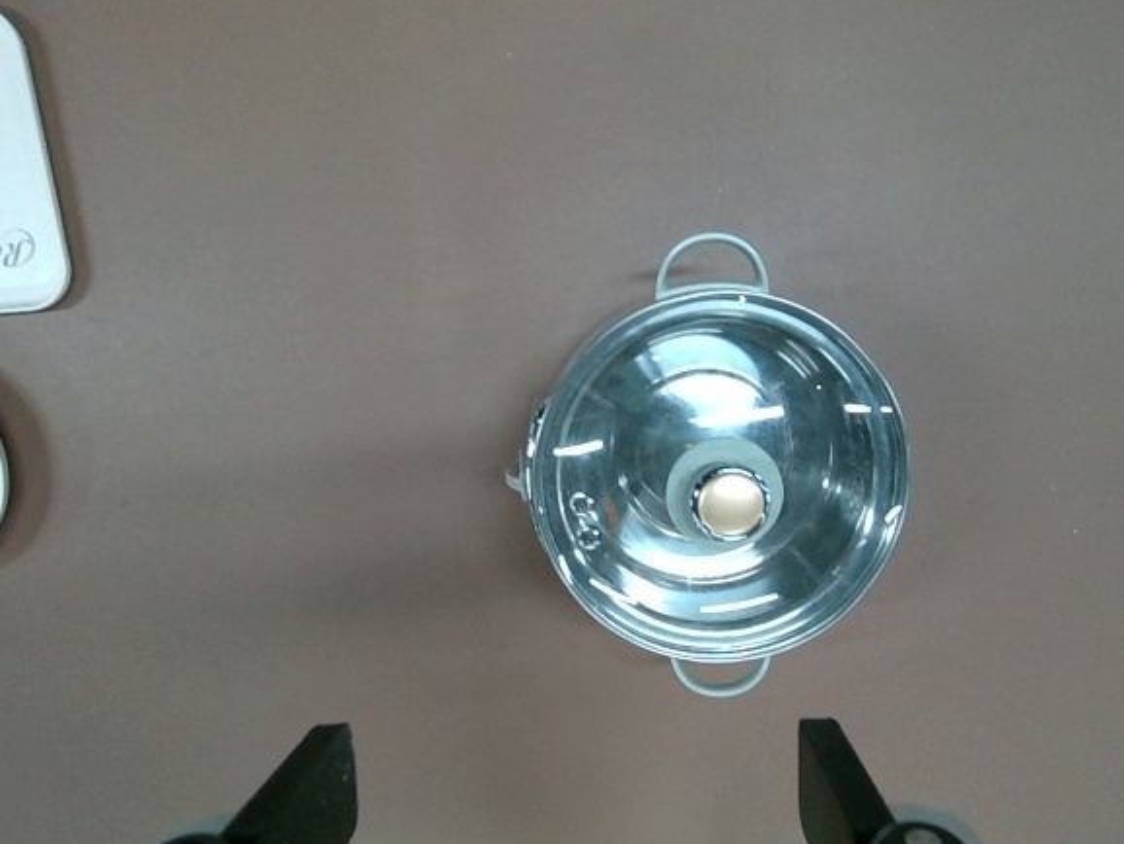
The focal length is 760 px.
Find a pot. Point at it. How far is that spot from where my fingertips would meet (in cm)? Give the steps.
Where the fingertips would meet: pixel (577, 734), depth ≈ 16.4 cm
Pot: pixel (718, 492), depth ≈ 48.8 cm
Forward = object depth - fingertip depth = 48.8 - 16.4 = 32.4 cm
Right of the fingertips ≈ 7.0 cm
Down from the fingertips ≈ -3.8 cm
Straight-line distance = sqrt(forward^2 + right^2 + down^2) = sqrt(32.4^2 + 7.0^2 + (-3.8)^2) = 33.4 cm
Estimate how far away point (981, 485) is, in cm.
61.4
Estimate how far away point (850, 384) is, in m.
0.539
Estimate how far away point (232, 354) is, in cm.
60.0
